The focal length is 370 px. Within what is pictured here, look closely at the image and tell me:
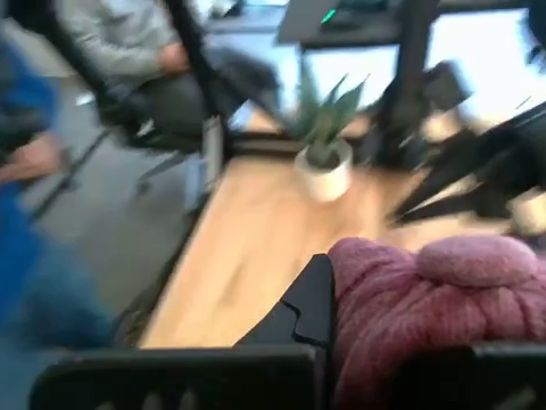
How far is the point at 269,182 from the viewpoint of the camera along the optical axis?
81.0 centimetres

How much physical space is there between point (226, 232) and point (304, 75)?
33.2 centimetres

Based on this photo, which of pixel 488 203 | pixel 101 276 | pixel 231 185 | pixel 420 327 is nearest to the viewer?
pixel 420 327

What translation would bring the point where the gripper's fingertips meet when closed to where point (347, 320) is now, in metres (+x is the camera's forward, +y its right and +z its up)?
(-0.027, -0.002, -0.007)

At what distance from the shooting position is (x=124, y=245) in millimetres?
2045

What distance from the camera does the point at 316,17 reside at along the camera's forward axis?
109.3 cm

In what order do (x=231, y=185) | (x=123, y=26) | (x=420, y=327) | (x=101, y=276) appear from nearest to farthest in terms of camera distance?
(x=420, y=327), (x=231, y=185), (x=123, y=26), (x=101, y=276)

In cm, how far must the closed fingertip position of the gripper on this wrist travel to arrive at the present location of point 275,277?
55.9

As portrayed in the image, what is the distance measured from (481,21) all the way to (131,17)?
4.242ft

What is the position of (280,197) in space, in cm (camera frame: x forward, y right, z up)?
(77.6, 1.7, 1.5)

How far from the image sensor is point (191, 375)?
0.04 meters

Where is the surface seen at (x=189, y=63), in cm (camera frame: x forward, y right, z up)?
(70.4, -15.5, 26.5)

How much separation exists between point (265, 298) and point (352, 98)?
37.8 centimetres

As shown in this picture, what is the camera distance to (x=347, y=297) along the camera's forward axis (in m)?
0.08

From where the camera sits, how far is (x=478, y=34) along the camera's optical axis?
937 millimetres

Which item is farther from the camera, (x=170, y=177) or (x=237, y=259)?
(x=170, y=177)

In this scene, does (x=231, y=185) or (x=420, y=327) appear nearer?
(x=420, y=327)

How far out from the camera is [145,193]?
90.31 inches

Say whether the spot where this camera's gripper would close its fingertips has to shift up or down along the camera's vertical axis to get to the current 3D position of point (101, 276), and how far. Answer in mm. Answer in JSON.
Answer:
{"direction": "down", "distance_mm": 342}

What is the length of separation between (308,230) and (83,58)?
60.7cm

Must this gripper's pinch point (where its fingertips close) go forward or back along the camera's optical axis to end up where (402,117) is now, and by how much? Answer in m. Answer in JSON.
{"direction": "forward", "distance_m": 0.537}

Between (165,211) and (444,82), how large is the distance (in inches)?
79.06

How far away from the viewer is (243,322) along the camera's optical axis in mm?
612

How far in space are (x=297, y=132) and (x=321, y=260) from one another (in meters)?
0.59

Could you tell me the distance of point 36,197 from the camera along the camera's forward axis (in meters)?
2.49

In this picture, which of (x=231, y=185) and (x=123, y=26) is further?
(x=123, y=26)

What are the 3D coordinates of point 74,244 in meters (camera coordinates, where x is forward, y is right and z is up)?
(2.126, -1.095, -0.218)
